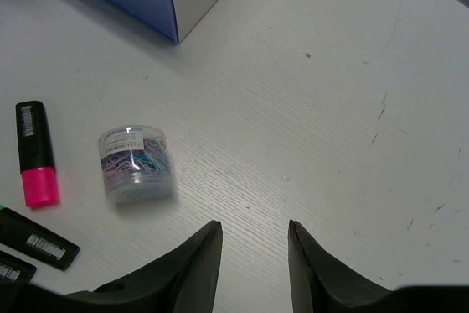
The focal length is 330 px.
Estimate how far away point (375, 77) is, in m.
0.399
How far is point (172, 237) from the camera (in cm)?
31.6
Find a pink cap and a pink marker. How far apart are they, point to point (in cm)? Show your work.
Pink cap: at (39, 184), depth ≈ 29.3 cm
Pink marker: at (36, 158), depth ≈ 29.9 cm
Gap across the image ≈ 2.5 cm
Depth gap = 29.9 - 29.3 = 0.6 cm
Straight-line distance = sqrt(gap across the image^2 + depth gap^2) = sqrt(2.5^2 + 0.6^2) = 2.6 cm
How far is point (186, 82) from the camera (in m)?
0.358
